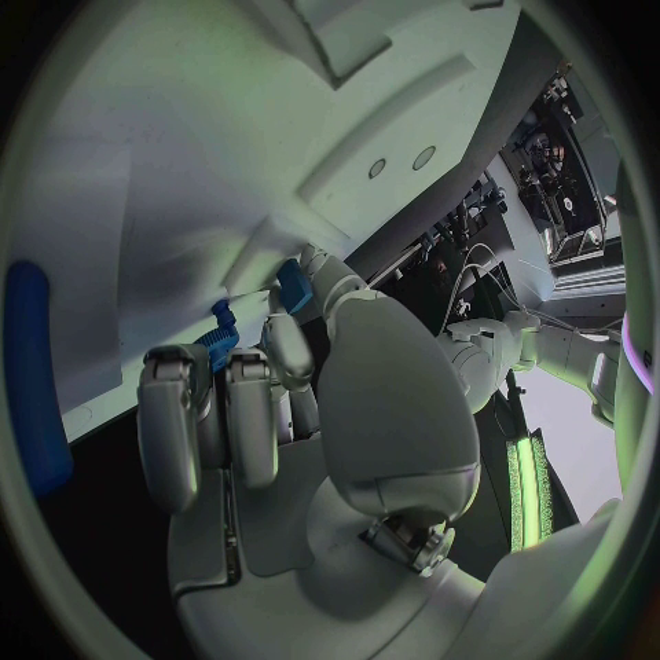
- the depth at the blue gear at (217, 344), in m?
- 0.152m
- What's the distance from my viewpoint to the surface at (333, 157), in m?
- 0.072m
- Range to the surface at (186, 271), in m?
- 0.075m
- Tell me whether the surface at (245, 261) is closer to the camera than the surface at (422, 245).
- Yes
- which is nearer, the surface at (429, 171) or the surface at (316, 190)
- The surface at (316, 190)
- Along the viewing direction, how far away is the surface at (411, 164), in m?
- 0.102m
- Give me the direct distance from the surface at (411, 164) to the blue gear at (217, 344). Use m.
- 0.194m
